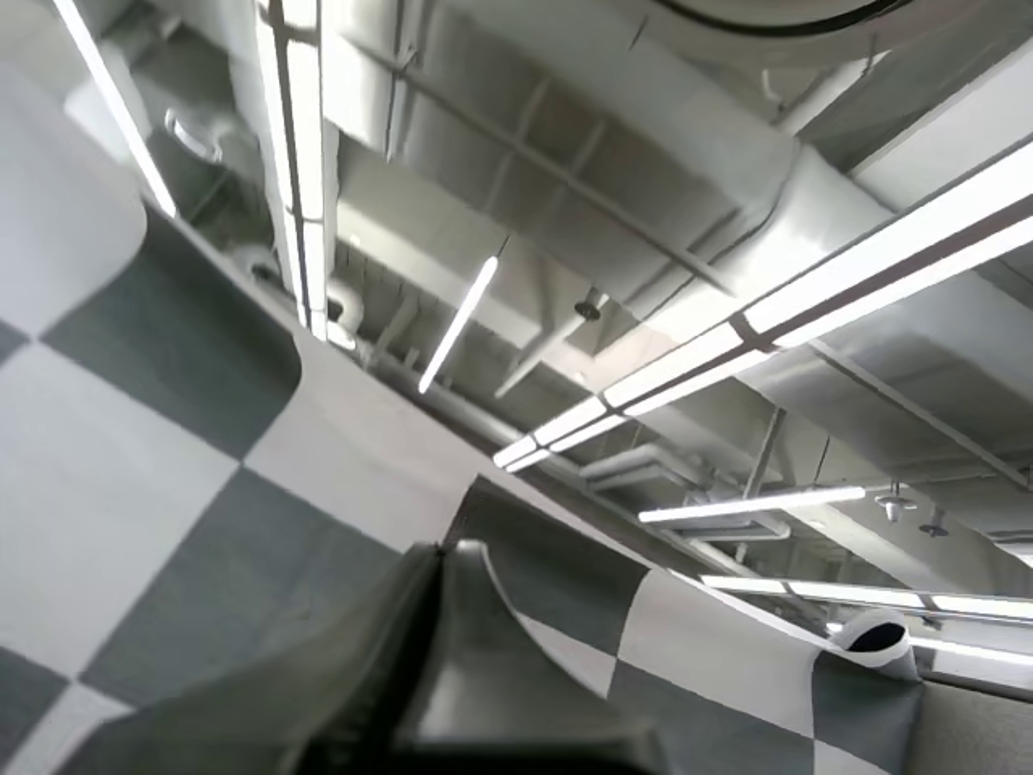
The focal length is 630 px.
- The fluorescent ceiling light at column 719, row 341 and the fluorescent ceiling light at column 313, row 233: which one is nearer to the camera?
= fluorescent ceiling light at column 719, row 341
